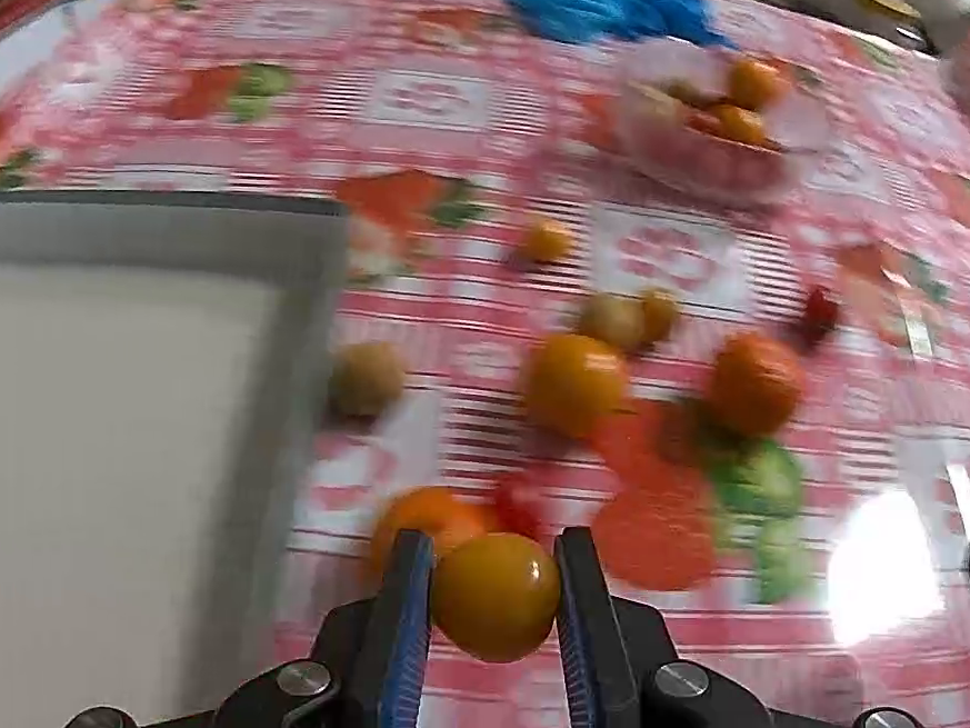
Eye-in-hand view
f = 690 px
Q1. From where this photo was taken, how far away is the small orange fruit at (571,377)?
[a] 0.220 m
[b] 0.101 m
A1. [a] 0.220 m

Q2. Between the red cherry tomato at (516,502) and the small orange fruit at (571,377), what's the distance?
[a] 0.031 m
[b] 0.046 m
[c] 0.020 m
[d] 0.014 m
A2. [b] 0.046 m

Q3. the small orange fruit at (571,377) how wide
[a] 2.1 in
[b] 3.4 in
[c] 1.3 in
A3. [c] 1.3 in

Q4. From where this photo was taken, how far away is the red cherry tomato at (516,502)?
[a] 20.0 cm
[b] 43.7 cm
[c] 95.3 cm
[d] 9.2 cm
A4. [a] 20.0 cm

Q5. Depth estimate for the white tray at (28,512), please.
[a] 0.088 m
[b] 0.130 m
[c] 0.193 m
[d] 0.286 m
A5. [c] 0.193 m

